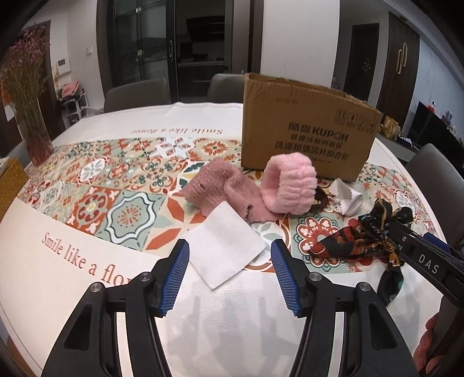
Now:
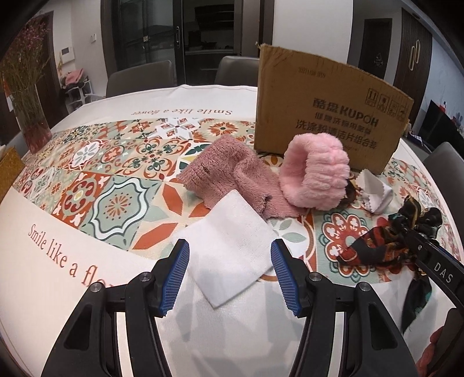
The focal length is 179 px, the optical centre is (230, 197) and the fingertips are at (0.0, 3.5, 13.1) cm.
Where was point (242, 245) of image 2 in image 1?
[232, 244]
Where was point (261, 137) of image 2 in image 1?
[246, 156]
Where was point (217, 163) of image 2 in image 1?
[210, 181]
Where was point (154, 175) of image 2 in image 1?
[159, 190]
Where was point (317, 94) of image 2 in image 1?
[292, 119]
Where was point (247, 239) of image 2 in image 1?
[235, 239]
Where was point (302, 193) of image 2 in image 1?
[278, 202]
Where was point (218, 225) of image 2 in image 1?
[213, 229]
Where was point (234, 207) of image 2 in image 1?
[225, 215]
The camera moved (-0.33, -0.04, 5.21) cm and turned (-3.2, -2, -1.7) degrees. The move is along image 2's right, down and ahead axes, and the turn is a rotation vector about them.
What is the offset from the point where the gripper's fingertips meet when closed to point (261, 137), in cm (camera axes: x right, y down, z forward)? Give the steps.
Match in image 1: (246, 156)
Lens distortion: small
Without the rotation = (246, 156) rotated by (3.2, 2, 1.7) degrees = (254, 146)
Parallax in y = 146 − 137 = 9 px, too small to triangulate
Depth by eye ≈ 23.0 cm
Right of the camera ≈ 4.3 cm
Down from the camera ≈ -8.2 cm
Offset = (right, down, depth) − fingertips = (4.3, -8.2, 23.0) − (0.0, 3.5, 13.1) = (4.3, -11.7, 9.9) cm
If I closed now, would that point be between the fingertips? no
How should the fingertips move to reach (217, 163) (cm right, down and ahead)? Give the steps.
Match in image 1: (210, 181)
Lens distortion: small
Without the rotation = (210, 181) rotated by (3.2, 2, 1.7) degrees = (217, 170)
Parallax in y = 170 − 163 = 7 px, too small to triangulate
Depth by eye ≈ 17.7 cm
Right of the camera = (x − centre x) × depth ÷ focal length = (217 − 230) × 17.7 ÷ 179 = -1.3 cm
Down from the camera = (y − centre y) × depth ÷ focal length = (163 − 197) × 17.7 ÷ 179 = -3.4 cm
Offset = (right, down, depth) − fingertips = (-1.3, -3.4, 17.7) − (0.0, 3.5, 13.1) = (-1.3, -6.9, 4.6) cm
If I closed now, would that point be between the fingertips? no
